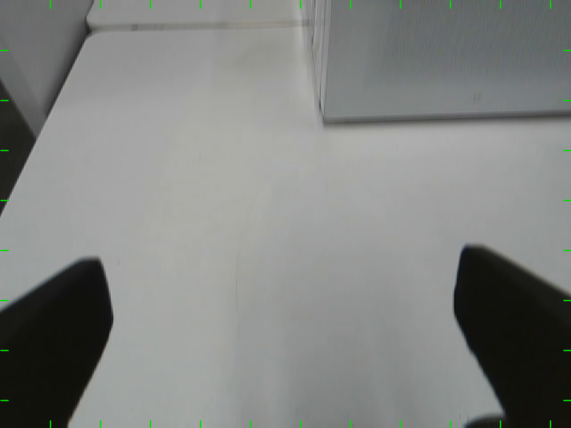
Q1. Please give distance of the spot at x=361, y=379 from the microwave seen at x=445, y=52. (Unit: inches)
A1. 12.3 inches.

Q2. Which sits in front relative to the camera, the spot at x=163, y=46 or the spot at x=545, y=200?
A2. The spot at x=545, y=200.

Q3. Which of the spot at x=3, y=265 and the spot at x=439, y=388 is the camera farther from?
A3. The spot at x=3, y=265.

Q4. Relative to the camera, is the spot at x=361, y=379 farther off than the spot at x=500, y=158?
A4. No.

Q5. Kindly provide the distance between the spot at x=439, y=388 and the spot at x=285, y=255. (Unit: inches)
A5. 6.3 inches.

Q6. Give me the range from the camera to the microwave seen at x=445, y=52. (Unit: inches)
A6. 20.1 inches.

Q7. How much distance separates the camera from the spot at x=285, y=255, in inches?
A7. 18.0 inches.

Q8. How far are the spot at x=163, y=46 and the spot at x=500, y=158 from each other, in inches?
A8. 17.1 inches.

